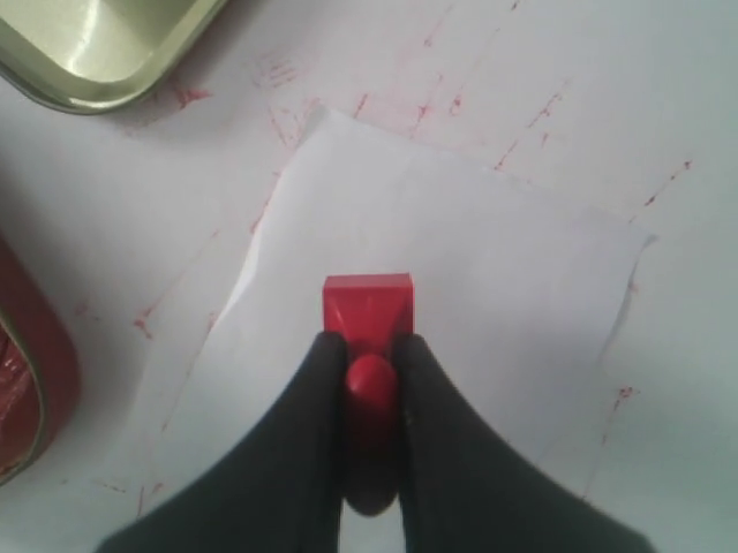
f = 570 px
Given 9 cm, is the surface at (476, 343) nearer the camera than that?
Answer:
No.
Given 30 cm, is the red stamp near (367, 305) nearer the camera than that?
Answer:
Yes.
Given 30 cm, is the surface at (203, 432) nearer the camera than that?
Answer:
Yes.
Given 30 cm, is the surface at (497, 96) nearer the camera than that?
Answer:
Yes.
Given 25 cm, is the surface at (397, 471) nearer the camera than that?
Answer:
Yes.
Given 40 cm, is the white paper near (484, 266) nearer the camera than that?
Answer:
Yes.
Estimate depth: the surface at (662, 301). (in cm)
Answer:
17.6 cm.
